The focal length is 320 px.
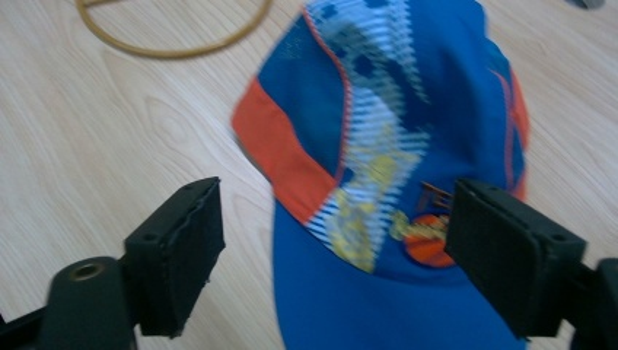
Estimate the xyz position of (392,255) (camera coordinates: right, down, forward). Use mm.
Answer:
(47, 45, 177)

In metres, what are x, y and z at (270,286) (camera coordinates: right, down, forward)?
(-0.022, 0.065, 0.183)

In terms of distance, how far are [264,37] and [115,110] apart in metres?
0.12

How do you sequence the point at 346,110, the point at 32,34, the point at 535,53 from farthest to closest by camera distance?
the point at 535,53
the point at 32,34
the point at 346,110

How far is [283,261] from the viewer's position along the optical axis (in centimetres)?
18.7

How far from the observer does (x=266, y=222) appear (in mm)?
197

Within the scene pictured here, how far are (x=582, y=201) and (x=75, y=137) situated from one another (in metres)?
0.35

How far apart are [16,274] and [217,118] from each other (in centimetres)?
14.4

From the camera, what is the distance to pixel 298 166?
7.53 inches

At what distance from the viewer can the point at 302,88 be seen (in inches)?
6.90

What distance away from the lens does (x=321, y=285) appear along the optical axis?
0.18m

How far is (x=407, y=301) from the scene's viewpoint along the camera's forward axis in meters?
0.18

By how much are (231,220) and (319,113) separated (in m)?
0.09

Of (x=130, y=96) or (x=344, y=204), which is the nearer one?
(x=344, y=204)

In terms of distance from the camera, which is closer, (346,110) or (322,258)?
(346,110)

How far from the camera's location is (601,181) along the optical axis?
229 millimetres

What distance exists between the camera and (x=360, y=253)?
18.2cm

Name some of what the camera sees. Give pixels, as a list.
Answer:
- cap (379, 146)
- gold ring (175, 44)
